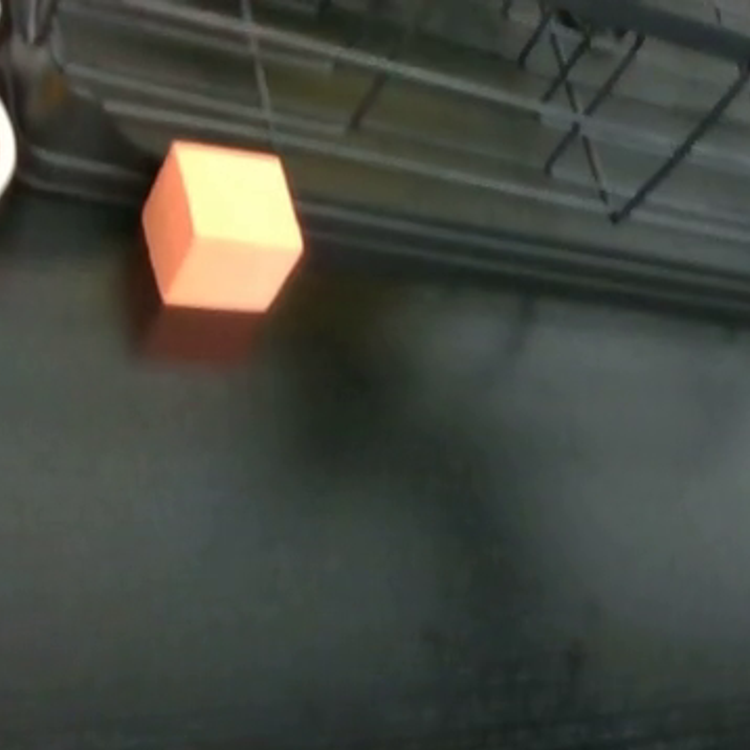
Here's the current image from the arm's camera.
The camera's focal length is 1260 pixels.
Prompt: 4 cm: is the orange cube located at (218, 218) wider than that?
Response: yep

